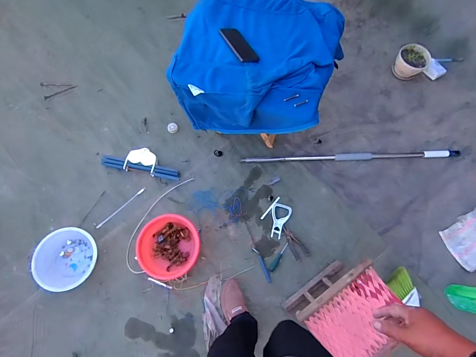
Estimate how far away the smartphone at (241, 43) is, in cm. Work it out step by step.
Edge pixels: (225, 28), (252, 62)
Physical size parallel to the image plane: about 14.8 cm
Size in the image = sqrt((252 - 225)^2 + (62 - 28)^2) = 43 px
Focal length: about 270 px
Distance from the camera = focal length * physical size / size in the image = 270 * 14.8 / 43 = 92.9 cm
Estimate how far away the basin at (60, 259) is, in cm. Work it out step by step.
Edge pixels: (31, 259), (97, 259)
Physical size parallel to the image plane: about 28.7 cm
Size in the image = 97 - 31 = 66 px
Distance from the camera = focal length * physical size / size in the image = 270 * 28.7 / 66 = 117.4 cm
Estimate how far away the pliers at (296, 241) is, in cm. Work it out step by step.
Edge pixels: (283, 227), (301, 259)
Physical size parallel to the image plane: about 16.5 cm
Size in the image = sqrt((301 - 283)^2 + (259 - 227)^2) = 37 px
Distance from the camera = focal length * physical size / size in the image = 270 * 16.5 / 37 = 120.4 cm
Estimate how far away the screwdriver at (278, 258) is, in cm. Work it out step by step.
Edge pixels: (288, 244), (268, 269)
Physical size parallel to the image plane: about 14.4 cm
Size in the image = sqrt((288 - 268)^2 + (269 - 244)^2) = 32 px
Distance from the camera = focal length * physical size / size in the image = 270 * 14.4 / 32 = 121.5 cm
